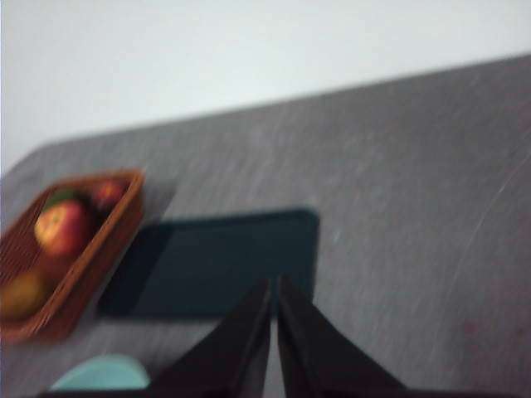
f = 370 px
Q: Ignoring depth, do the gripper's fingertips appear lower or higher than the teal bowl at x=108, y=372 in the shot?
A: Higher
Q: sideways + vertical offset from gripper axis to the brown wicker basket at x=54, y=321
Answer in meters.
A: Left: 0.243 m, then down: 0.208 m
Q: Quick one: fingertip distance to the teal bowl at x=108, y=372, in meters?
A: Approx. 0.295 m
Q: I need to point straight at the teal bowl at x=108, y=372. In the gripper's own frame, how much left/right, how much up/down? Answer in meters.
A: Left: 0.150 m, then down: 0.200 m
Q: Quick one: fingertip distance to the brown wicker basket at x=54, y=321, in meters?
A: Approx. 0.398 m
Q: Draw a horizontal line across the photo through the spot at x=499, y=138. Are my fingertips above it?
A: No
